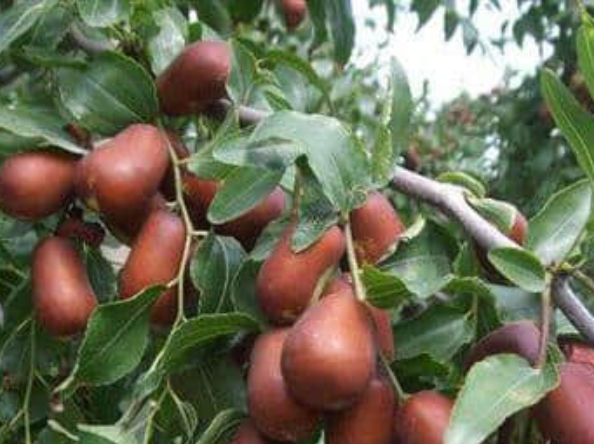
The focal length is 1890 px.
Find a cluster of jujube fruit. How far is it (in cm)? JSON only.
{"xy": [314, 375], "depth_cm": 48.2}
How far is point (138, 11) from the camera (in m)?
0.62
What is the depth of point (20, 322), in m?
0.64
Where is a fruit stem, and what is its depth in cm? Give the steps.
Pixel: (354, 265)
Endpoints: (345, 222), (361, 300)
Span in pixels = √((361 − 345)² + (300 − 222)²) = 80 px
Real span ≈ 2.2 cm
Depth = focal length × real span ÷ span in pixels = 1890 × 2.2 ÷ 80 = 52.0 cm
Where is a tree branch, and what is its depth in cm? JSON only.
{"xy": [561, 289], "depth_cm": 50.9}
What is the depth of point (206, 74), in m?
0.59
